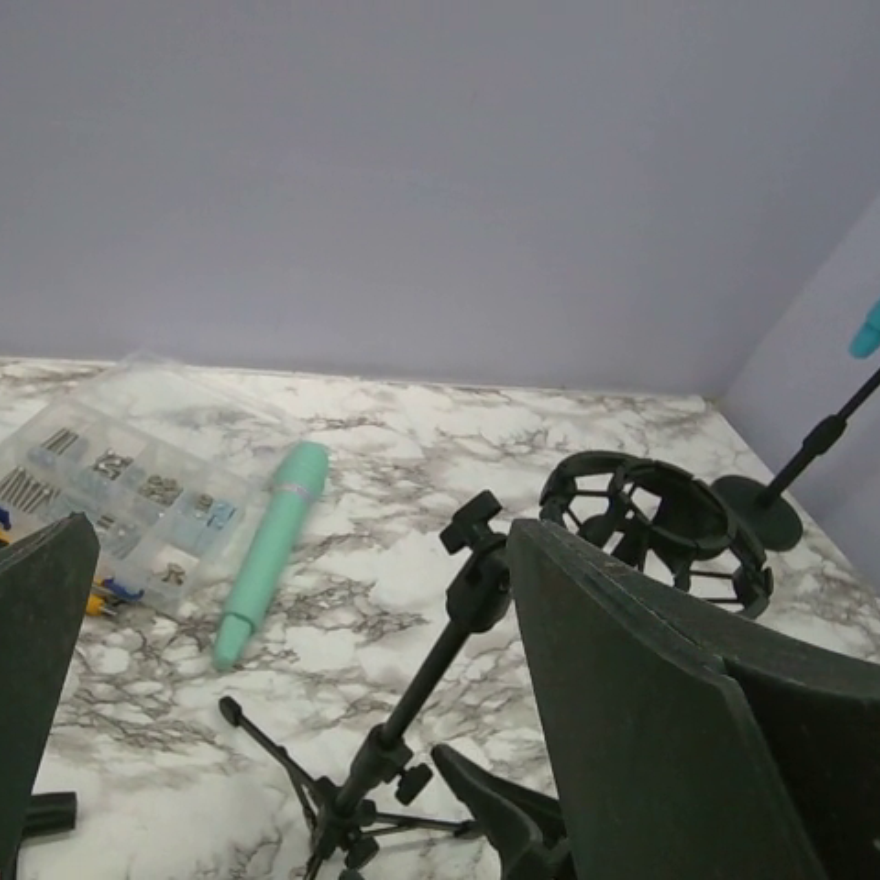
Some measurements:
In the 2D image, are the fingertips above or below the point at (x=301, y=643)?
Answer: Above.
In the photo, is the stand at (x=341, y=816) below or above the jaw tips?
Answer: Below.
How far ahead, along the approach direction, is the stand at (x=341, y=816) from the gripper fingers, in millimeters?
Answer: 18mm.
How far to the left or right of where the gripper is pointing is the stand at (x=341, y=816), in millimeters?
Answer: 9mm right.
